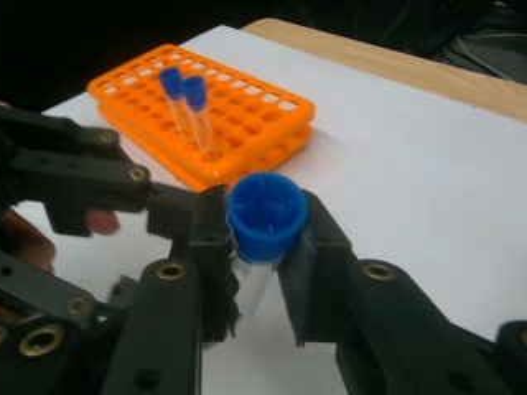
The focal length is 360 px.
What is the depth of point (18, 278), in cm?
10.6
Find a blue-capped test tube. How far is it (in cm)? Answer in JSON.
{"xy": [193, 84], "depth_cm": 24.0}
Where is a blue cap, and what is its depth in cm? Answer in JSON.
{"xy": [265, 209], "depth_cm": 8.9}
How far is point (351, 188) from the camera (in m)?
0.30
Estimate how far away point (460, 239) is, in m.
0.25
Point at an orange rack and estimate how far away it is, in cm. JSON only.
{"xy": [261, 117], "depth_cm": 31.1}
